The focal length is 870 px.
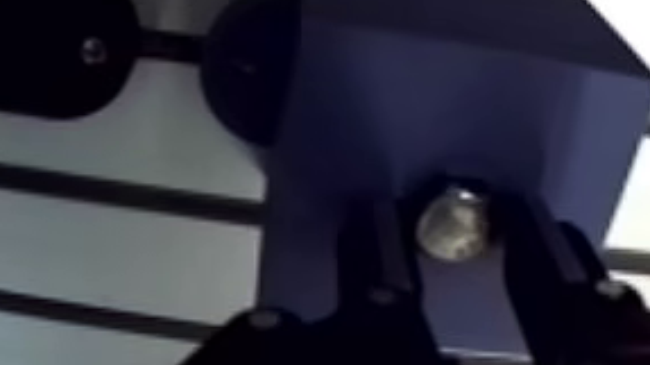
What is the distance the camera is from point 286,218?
0.182 m

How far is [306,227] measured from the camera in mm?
183

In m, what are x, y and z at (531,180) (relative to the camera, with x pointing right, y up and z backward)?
(0.043, 0.000, -0.179)

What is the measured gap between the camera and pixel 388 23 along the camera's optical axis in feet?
0.553

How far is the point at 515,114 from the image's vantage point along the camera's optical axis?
0.172 m

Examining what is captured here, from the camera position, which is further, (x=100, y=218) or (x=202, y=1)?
(x=100, y=218)

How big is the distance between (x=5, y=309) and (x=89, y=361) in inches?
1.37

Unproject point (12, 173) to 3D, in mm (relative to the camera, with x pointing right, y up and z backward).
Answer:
(-98, 2, -261)

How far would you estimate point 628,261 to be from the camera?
0.277m

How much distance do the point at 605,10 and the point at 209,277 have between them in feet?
0.481

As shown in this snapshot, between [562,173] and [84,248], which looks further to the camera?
[84,248]

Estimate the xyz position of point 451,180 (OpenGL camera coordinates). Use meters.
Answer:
(0.026, 0.000, -0.177)

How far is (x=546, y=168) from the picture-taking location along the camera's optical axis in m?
0.178

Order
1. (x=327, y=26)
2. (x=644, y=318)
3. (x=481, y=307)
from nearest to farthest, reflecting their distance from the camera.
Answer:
(x=644, y=318) < (x=327, y=26) < (x=481, y=307)

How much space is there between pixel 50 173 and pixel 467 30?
0.147 metres

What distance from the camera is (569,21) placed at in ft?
0.631

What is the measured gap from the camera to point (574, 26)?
190 mm

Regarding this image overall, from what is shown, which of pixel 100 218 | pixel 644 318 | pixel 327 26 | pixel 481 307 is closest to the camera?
pixel 644 318

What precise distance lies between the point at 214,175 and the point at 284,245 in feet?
0.259

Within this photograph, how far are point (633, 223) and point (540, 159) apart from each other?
10.8 cm

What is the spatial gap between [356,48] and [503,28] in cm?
3.6

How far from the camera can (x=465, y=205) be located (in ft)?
0.581
